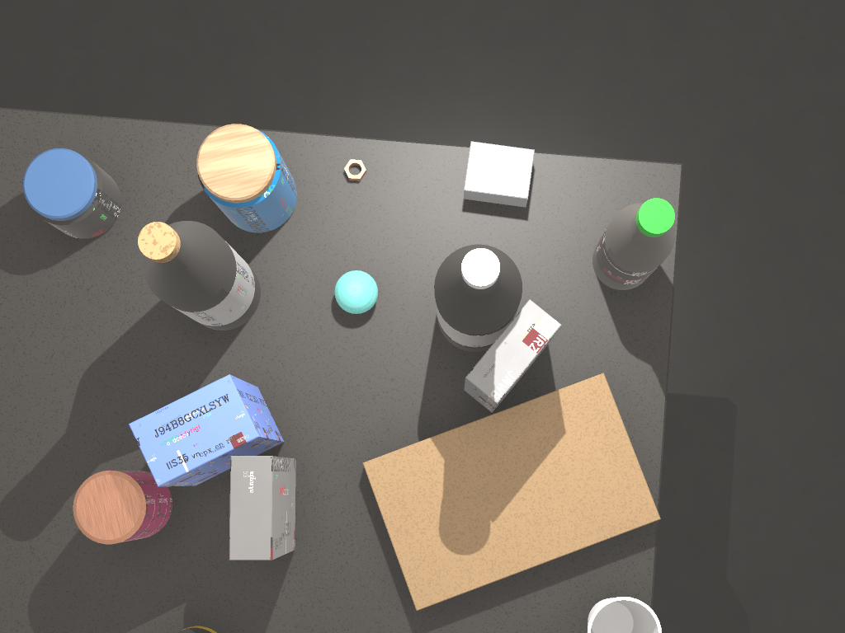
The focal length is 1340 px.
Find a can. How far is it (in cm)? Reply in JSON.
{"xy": [121, 506], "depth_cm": 120.5}
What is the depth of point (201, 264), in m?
1.126
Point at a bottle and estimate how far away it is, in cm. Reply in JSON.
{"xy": [634, 244], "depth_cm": 117.0}
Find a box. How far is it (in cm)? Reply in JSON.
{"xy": [511, 491], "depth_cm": 128.6}
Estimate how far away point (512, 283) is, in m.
1.132
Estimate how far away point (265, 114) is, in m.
2.219
